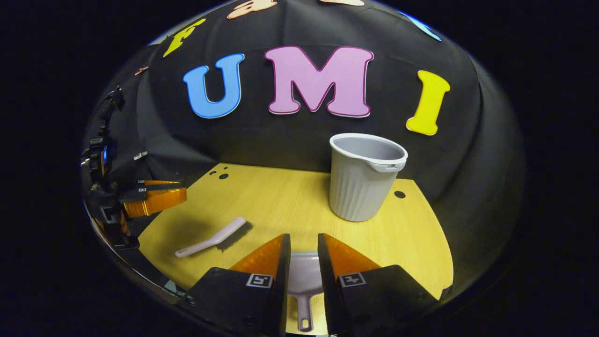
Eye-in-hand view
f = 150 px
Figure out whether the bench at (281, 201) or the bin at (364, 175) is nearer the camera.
The bin.

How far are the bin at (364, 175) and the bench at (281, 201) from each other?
About 38.6 cm.

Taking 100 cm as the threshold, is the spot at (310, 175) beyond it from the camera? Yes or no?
No.

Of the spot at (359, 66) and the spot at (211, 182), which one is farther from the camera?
The spot at (211, 182).

